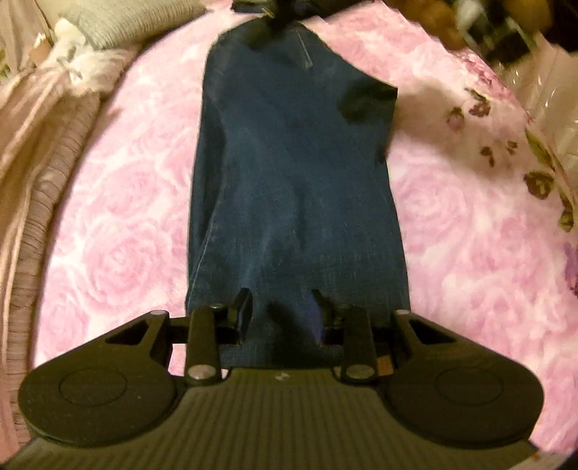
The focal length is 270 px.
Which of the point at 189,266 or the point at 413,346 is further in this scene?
the point at 189,266

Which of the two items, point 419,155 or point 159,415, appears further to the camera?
point 419,155

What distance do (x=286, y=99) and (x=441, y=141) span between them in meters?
0.187

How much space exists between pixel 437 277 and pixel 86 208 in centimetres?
46.4

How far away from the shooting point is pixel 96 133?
0.434m

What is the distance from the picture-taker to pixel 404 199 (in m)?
0.241

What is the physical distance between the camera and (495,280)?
0.616 ft

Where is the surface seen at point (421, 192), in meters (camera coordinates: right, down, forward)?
(0.135, -0.041, 0.241)

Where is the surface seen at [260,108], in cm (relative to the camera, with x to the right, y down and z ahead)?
(-2.7, -14.2, 28.2)

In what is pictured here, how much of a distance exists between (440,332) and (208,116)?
1.105 ft

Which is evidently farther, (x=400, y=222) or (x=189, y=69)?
(x=189, y=69)

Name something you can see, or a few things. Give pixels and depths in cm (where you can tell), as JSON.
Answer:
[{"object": "grey pillow", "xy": [123, 21]}, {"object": "flowered fabric", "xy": [538, 174]}, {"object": "pink rose-patterned bedspread", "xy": [119, 223], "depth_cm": 30.4}]

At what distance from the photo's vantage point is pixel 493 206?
21.7 centimetres

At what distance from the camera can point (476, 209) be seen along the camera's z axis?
0.720 ft

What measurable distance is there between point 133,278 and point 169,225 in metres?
0.075

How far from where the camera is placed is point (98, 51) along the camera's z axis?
49.5cm

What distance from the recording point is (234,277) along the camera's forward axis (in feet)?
0.708

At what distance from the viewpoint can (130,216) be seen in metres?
0.305
